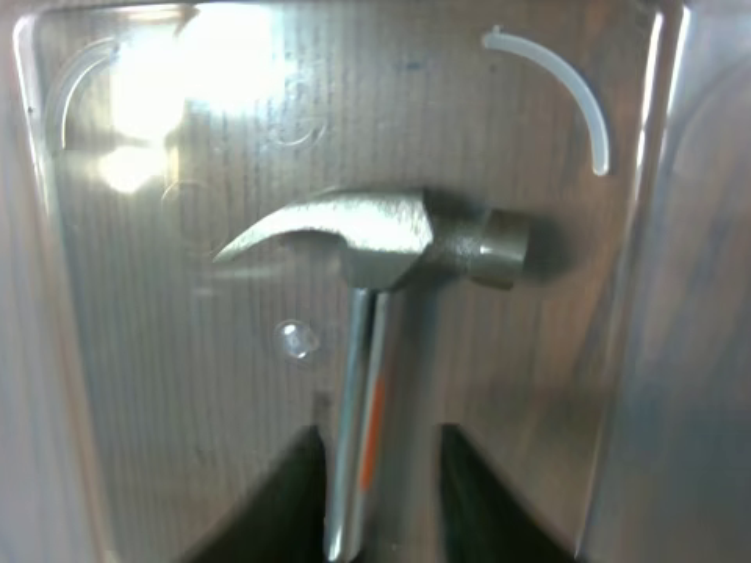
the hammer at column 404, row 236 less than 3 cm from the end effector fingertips Nope
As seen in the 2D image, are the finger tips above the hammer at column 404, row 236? Nope
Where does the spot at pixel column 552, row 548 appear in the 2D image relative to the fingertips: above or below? Below
